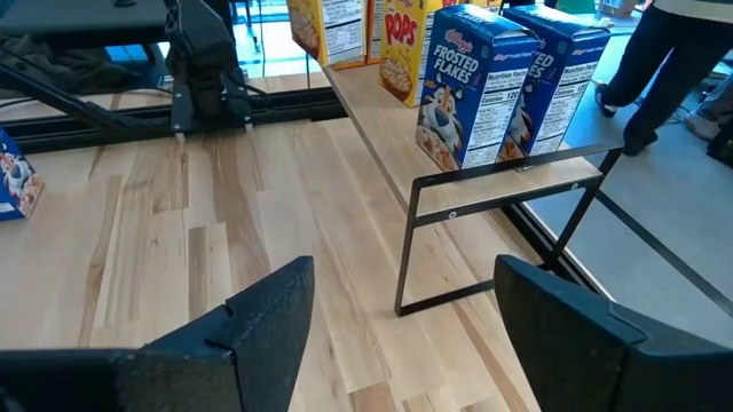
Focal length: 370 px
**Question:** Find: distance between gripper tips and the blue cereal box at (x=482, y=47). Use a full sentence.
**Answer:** The Euclidean distance from the gripper fingertips to the blue cereal box at (x=482, y=47) is 20.3 centimetres.

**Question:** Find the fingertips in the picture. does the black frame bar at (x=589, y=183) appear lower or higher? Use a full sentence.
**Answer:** In the picture, the black frame bar at (x=589, y=183) appears higher than the fingertips.

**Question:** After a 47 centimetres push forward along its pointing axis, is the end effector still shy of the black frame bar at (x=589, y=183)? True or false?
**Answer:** False.

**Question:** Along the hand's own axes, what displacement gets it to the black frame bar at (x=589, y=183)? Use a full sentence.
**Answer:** Measured from the fingertips in the gripper's frame, the black frame bar at (x=589, y=183) lies 19.1 centimetres right, 4.7 centimetres down and 23.9 centimetres forward.

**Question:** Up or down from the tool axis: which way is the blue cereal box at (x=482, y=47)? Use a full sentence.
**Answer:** For pointing at the blue cereal box at (x=482, y=47), the required vertical shift in the gripper's own frame is up.

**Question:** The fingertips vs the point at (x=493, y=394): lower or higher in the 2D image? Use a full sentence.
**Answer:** The fingertips are higher in the 2D image.

